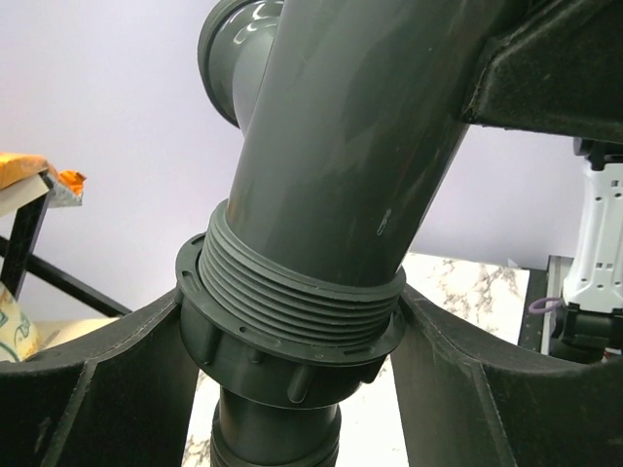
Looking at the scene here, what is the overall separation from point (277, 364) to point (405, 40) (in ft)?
0.240

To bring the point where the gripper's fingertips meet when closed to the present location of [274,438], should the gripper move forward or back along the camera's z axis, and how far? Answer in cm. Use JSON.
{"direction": "back", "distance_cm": 4.0}

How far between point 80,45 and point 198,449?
69.9cm

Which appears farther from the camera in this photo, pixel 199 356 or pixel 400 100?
pixel 199 356

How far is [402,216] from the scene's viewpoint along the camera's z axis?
0.087 metres

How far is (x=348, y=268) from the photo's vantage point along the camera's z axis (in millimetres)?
87

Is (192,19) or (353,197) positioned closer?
(353,197)

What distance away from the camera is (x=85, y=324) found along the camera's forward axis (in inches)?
19.73

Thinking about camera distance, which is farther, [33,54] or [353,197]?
[33,54]

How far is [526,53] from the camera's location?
0.069m

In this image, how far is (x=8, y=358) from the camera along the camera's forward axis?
0.433 metres

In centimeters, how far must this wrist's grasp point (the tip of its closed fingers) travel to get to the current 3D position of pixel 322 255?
6.6

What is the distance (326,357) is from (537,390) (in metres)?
0.046

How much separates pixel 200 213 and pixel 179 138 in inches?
7.30

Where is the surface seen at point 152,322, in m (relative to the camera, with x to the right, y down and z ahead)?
(-0.042, 0.022, 0.099)

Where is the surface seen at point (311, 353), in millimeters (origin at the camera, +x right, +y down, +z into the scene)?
(0, 26, 86)

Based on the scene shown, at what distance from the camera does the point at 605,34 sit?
7.1 centimetres

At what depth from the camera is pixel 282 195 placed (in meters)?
0.084

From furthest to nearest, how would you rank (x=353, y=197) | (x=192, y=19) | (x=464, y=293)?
1. (x=192, y=19)
2. (x=464, y=293)
3. (x=353, y=197)

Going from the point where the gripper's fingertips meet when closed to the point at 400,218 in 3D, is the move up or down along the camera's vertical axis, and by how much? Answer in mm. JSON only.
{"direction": "up", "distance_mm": 23}

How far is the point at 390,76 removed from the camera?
7.2 cm

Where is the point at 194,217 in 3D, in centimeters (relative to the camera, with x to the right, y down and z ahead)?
(-29.2, -5.0, 92.6)

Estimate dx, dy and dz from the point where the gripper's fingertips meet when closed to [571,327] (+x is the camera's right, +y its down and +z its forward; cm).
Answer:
(35.7, 10.3, 36.3)

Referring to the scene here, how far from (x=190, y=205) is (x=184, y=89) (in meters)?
0.264

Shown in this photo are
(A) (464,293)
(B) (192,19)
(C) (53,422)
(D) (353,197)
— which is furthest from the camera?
(B) (192,19)

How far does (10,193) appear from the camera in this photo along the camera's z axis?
1.192ft
